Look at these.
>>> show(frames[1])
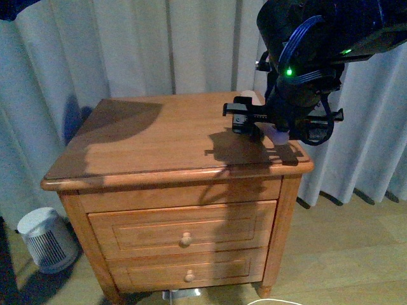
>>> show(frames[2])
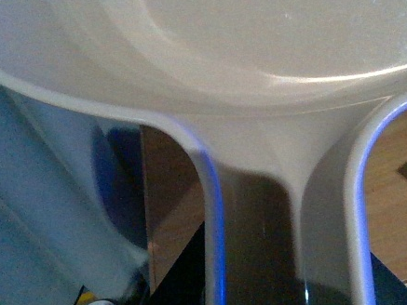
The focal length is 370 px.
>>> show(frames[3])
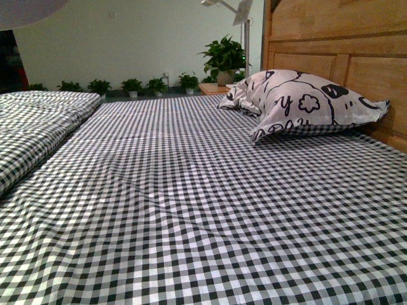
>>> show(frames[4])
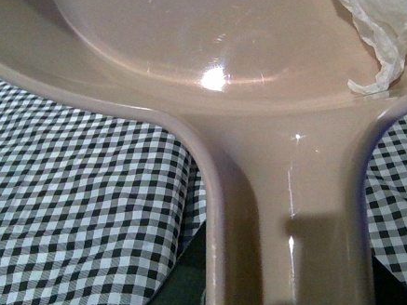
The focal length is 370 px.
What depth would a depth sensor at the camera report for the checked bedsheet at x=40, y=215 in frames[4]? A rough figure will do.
Estimated at 19 inches.
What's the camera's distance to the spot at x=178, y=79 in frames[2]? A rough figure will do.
Maybe 6 inches.
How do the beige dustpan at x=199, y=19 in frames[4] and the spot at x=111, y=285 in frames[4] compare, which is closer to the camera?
The beige dustpan at x=199, y=19 in frames[4] is closest.
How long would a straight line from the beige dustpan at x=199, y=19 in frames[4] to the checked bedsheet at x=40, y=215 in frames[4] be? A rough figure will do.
Just about 16 inches.
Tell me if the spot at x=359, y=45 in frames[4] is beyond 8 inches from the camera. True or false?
false
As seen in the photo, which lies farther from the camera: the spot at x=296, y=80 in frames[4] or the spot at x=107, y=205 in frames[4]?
It's the spot at x=107, y=205 in frames[4].
